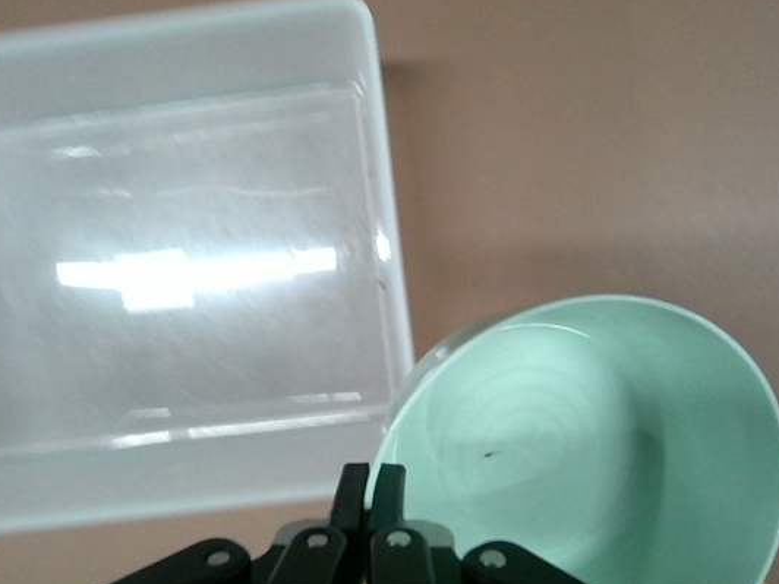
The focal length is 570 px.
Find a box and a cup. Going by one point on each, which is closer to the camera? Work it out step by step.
Box: at (173, 321), depth ≈ 37.2 cm
Cup: at (602, 433), depth ≈ 19.0 cm
Compare the depths: 19.0 < 37.2
Closer to the camera: cup
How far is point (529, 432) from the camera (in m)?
0.19
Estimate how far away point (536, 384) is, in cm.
18.7
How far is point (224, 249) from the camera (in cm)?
36.8
